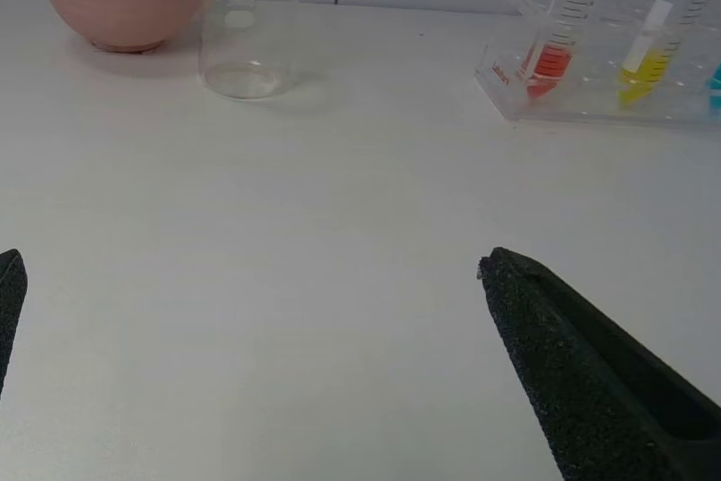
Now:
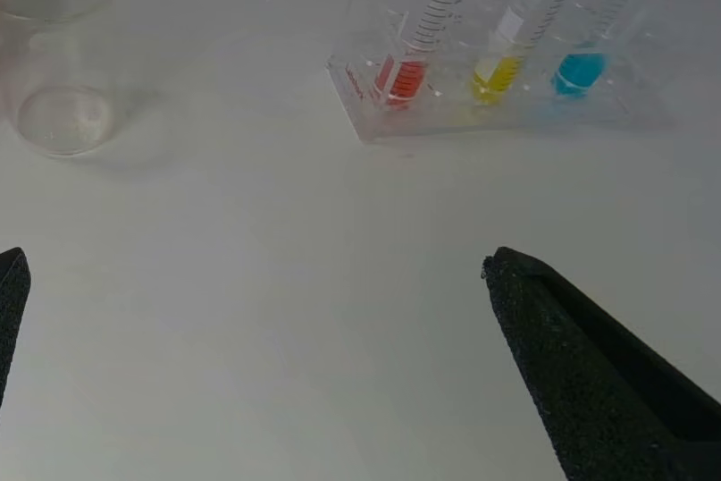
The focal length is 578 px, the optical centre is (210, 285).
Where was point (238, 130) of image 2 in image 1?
[390, 97]
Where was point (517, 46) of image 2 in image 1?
[666, 29]
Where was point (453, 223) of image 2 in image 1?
[601, 172]
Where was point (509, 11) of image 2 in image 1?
[657, 0]
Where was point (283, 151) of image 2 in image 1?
[432, 112]
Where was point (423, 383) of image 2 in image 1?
[571, 271]
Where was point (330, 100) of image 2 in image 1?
[477, 87]
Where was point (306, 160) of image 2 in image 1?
[453, 119]
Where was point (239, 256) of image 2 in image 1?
[387, 169]
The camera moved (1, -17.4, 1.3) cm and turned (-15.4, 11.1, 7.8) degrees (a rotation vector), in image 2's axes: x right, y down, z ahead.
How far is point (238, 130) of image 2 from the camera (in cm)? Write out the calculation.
Same point in image 1: (390, 97)
Lens distortion: small
Without the rotation = (390, 97) rotated by (15.4, -11.1, -7.8) degrees = (248, -103)
Shift in y = -103 - 130 = -233 px
Pixels from centre = -103 - 285 = -388 px
Depth = (focal length * move down - pixels from centre * move ahead) / shift = (578 * (-17.4) - (-388) * 1.3) / (-233) = (-10057.2 - (-504.4)) / (-233) = -9552.8 / (-233) = 41.0 cm
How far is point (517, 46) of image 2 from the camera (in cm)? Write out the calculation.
Same point in image 1: (666, 29)
Lens distortion: small
Without the rotation = (666, 29) rotated by (15.4, -11.1, -7.8) degrees = (519, -196)
Shift in y = -196 - 46 = -242 px
Pixels from centre = -196 - 285 = -481 px
Depth = (focal length * move down - pixels from centre * move ahead) / shift = (578 * (-17.4) - (-481) * 1.3) / (-242) = (-10057.2 - (-625.3)) / (-242) = -9431.9 / (-242) = 39.0 cm
